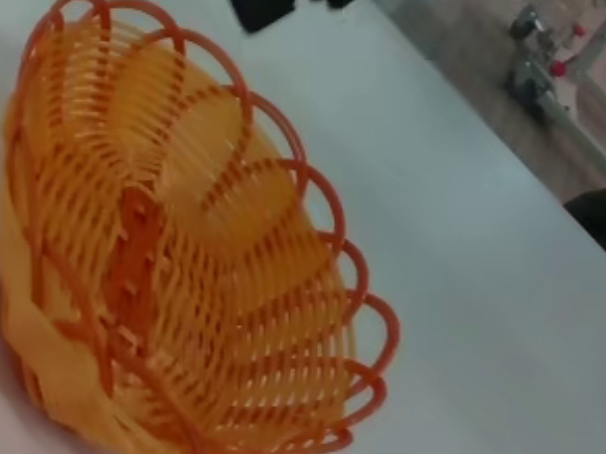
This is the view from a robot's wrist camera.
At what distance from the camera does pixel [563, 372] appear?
59 cm
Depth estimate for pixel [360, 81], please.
64 cm
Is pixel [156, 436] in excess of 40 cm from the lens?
no
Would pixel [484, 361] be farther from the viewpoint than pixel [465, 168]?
no
